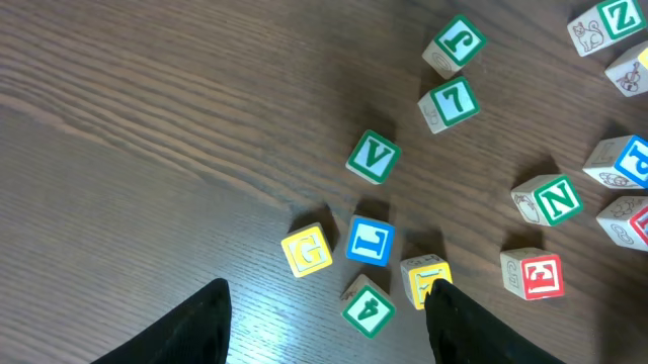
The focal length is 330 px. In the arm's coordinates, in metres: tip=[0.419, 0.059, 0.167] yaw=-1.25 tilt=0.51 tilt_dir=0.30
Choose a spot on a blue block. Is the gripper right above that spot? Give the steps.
Blue block: pixel (370, 242)
Going straight down, the gripper lands at: (321, 238)
Error right in the picture ≈ 0.035 m
Error up in the picture ≈ -0.001 m
Picture right, in the arm's axes = (cos(yaw), sin(yaw)) = (cos(-1.25), sin(-1.25)) = (0.315, -0.949)
Picture up, in the arm's axes = (-sin(yaw), cos(yaw)) = (0.949, 0.315)
Move = error right * picture right + error up * picture up = 0.035 * (0.315, -0.949) + (-0.001) * (0.949, 0.315) = (0.010, -0.034) m
Target = tip + move = (0.419, 0.059) + (0.010, -0.034) = (0.429, 0.025) m
Length of the move = sqrt(0.010^2 + (-0.034)^2) = 0.035 m
Lined up (within 0.02 m)? 0.035 >= 0.02, so no
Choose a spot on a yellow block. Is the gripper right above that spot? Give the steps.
Yellow block: pixel (305, 246)
Going straight down, the gripper lands at: (321, 238)
Error right in the picture ≈ -0.011 m
Error up in the picture ≈ -0.006 m
Picture right, in the arm's axes = (cos(yaw), sin(yaw)) = (cos(-1.25), sin(-1.25)) = (0.315, -0.949)
Picture up, in the arm's axes = (-sin(yaw), cos(yaw)) = (0.949, 0.315)
Move = error right * picture right + error up * picture up = -0.011 * (0.315, -0.949) + (-0.006) * (0.949, 0.315) = (-0.009, 0.009) m
Target = tip + move = (0.419, 0.059) + (-0.009, 0.009) = (0.410, 0.068) m
Length of the move = sqrt((-0.009)^2 + 0.009^2) = 0.013 m
Lined up (within 0.02 m)? 0.013 < 0.02, so yes
